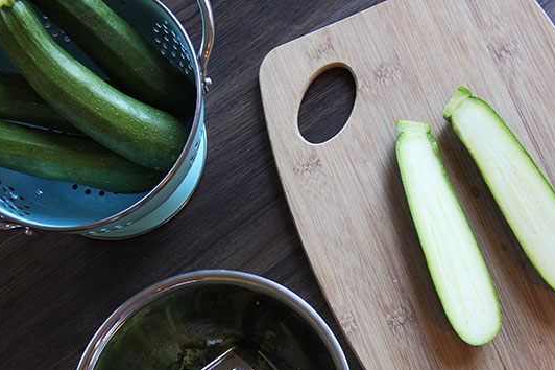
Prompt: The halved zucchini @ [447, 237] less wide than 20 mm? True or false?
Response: false

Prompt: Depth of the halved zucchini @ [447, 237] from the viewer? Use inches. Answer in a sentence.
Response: The halved zucchini @ [447, 237] appears at a camera distance of 21.7 in.

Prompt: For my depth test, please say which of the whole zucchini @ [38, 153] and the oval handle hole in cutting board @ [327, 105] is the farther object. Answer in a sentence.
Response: From the camera's viewpoint, the farther of the whole zucchini @ [38, 153] and the oval handle hole in cutting board @ [327, 105] is the oval handle hole in cutting board.

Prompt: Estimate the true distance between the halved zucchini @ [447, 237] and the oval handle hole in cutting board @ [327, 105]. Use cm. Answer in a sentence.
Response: The oval handle hole in cutting board @ [327, 105] lies at a distance from the halved zucchini @ [447, 237] of about 14.3 cm.

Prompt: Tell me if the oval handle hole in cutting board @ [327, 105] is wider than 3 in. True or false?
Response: false

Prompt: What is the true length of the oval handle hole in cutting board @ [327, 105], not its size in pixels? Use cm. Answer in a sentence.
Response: Tip to tip, the oval handle hole in cutting board @ [327, 105] measures about 6.5 cm.

